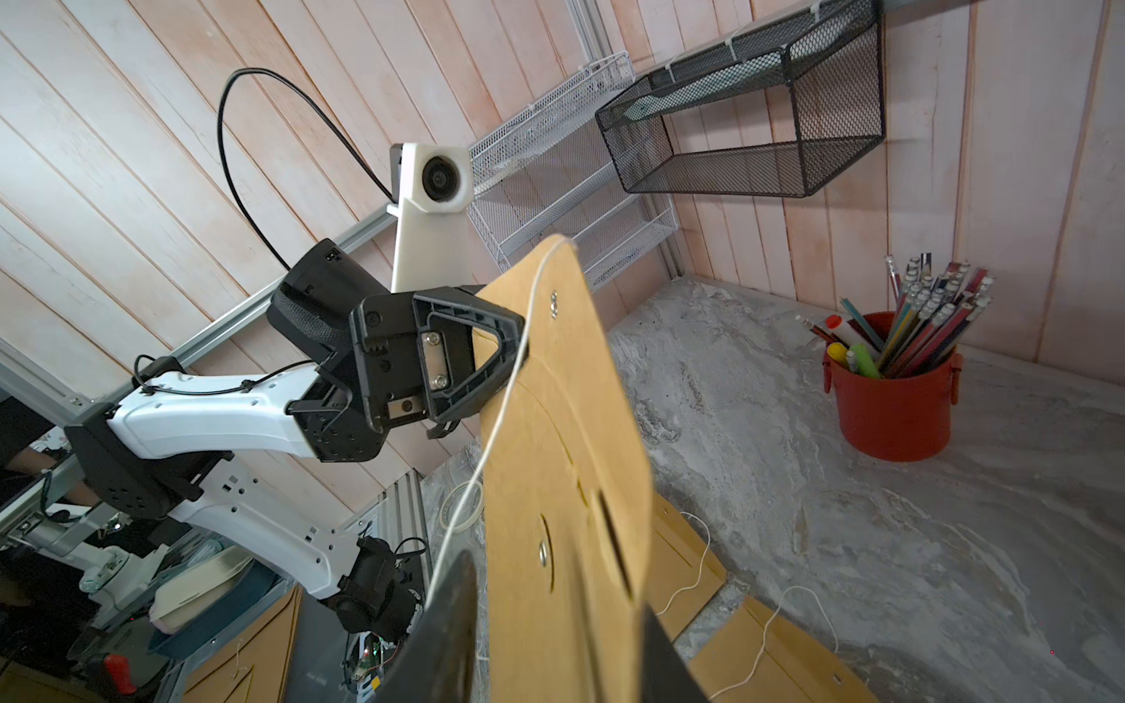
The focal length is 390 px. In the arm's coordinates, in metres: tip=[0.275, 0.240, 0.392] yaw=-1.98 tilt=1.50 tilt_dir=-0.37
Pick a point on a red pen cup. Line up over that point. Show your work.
Red pen cup: at (890, 408)
Going straight down, the gripper lands: below the image
Offset right in the image ≈ 0.227 m
Offset up in the image ≈ 0.244 m
Image right, in the arm's axes = (cos(yaw), sin(yaw)) = (cos(-1.98), sin(-1.98)) = (-0.398, -0.917)
Image up, in the arm's axes = (-sin(yaw), cos(yaw)) = (0.917, -0.398)
Move = offset right × image right + offset up × image up = 0.227 × (-0.398, -0.917) + 0.244 × (0.917, -0.398) = (0.133, -0.305) m
New position = tip + move = (0.275, 0.240) + (0.133, -0.305) = (0.408, -0.065) m
Length of the move = √(0.133² + (-0.305)²) = 0.333 m
Lined up before moving (within 0.02 m)? 0.333 ≥ 0.02, so no
